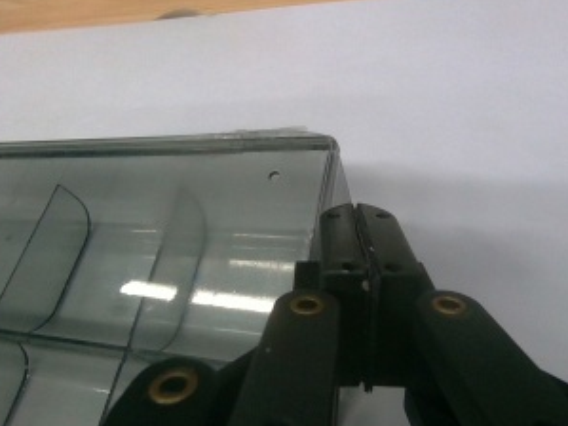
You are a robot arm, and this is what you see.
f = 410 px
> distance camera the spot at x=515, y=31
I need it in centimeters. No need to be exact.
roughly 18cm
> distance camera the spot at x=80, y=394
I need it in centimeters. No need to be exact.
roughly 15cm
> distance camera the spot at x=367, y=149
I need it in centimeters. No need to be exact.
roughly 17cm
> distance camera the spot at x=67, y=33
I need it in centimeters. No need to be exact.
roughly 29cm
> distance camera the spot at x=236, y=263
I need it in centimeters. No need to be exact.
roughly 17cm
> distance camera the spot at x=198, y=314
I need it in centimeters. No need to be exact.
roughly 16cm
